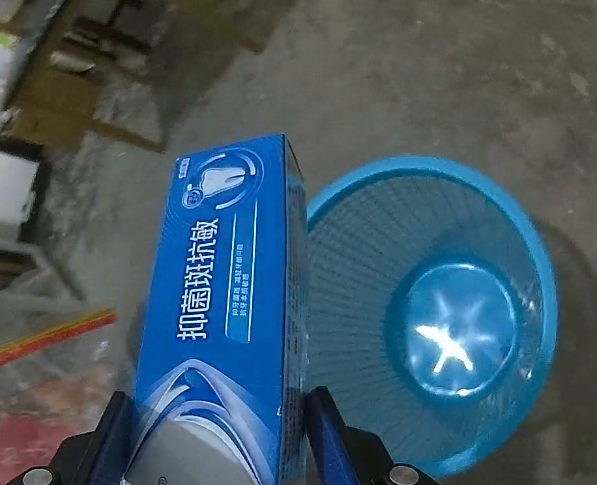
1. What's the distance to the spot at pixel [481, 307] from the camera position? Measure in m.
0.431 meters
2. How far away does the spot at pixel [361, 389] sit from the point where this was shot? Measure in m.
0.378 meters
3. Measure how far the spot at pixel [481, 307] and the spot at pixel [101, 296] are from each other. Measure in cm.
88.9 centimeters
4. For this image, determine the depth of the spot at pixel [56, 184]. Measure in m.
1.314 meters
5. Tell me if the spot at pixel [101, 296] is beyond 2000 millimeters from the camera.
no
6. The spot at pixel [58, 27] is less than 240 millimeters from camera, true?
no
